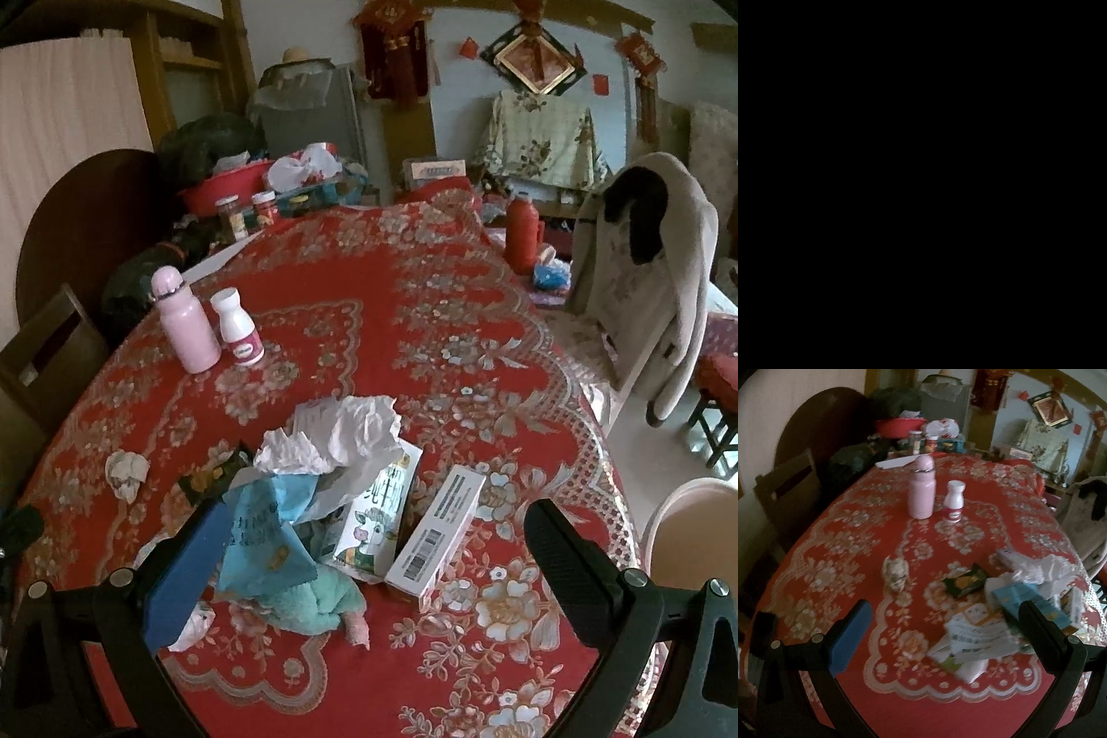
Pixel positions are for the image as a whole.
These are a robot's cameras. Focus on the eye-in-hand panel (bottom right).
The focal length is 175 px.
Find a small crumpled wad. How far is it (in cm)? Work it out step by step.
Position in the image: (895, 572)
Opposite edges: (894, 592), (896, 558)
Span in pixels = sqrt((896 - 894)**2 + (592 - 558)**2) = 34 px
Physical span ~ 5.9 cm
Depth = focal length * physical span / span in pixels = 175 * 5.9 / 34 = 30.4 cm
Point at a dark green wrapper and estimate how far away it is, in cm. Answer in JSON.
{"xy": [966, 583], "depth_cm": 30.4}
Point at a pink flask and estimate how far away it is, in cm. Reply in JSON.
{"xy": [922, 494], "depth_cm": 41.3}
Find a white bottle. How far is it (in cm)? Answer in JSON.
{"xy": [954, 501], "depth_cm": 42.8}
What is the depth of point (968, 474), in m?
0.780
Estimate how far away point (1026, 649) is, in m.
0.220
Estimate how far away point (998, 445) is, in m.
2.319
